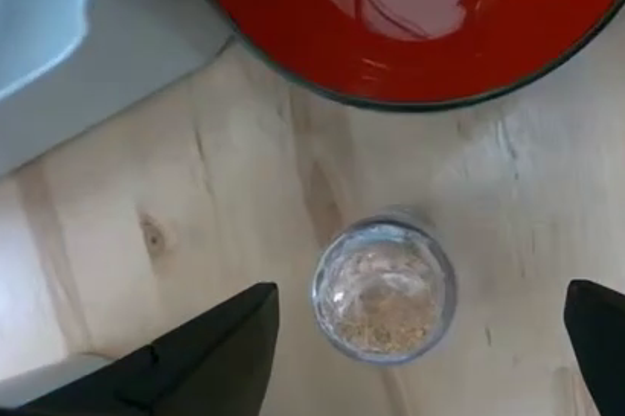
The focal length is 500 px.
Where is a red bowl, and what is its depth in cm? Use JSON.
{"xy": [413, 22], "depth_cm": 14.5}
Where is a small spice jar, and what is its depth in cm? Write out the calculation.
Position in the image: (383, 288)
Edges: (347, 229), (420, 355)
Span in the image = √((420 − 347)² + (355 − 229)²) = 146 px
True span ≈ 3.7 cm
Distance from the camera = focal length × true span ÷ span in the image = 500 × 3.7 ÷ 146 = 12.7 cm
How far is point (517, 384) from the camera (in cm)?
17.9
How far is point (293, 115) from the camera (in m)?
0.180
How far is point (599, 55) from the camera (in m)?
0.170
